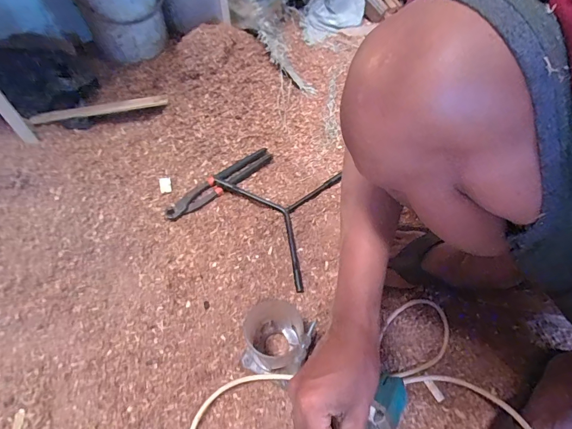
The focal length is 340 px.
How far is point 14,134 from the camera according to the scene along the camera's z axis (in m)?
0.60

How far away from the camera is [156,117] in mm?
716

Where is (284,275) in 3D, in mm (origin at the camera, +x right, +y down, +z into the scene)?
(-3, 97, 554)

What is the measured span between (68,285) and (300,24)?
31.95 inches

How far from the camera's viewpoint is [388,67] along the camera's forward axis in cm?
18.3

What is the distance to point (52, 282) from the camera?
52.8cm

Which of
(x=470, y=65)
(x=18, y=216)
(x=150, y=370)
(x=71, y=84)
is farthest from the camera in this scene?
(x=71, y=84)

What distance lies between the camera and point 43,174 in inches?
22.87

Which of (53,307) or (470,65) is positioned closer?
(470,65)

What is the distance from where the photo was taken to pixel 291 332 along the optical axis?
495 mm

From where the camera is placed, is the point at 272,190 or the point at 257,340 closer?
the point at 257,340

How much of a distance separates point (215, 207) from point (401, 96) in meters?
0.49

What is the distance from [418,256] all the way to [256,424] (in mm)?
326

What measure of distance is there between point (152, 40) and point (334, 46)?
45.5 cm

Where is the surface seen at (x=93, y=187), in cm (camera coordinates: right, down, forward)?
(-34.1, -4.7, 60.9)

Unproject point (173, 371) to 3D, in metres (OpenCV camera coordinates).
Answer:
(-0.156, 0.217, 0.477)

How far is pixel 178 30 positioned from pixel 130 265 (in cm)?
60.6

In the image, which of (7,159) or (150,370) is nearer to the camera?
(150,370)

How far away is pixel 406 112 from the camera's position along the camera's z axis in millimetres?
177

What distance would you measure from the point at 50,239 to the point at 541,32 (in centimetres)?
63.3

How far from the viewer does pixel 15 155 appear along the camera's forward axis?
0.58 meters

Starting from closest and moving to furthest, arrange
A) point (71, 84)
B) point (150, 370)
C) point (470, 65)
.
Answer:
point (470, 65) < point (150, 370) < point (71, 84)

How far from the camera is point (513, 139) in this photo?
0.18 meters
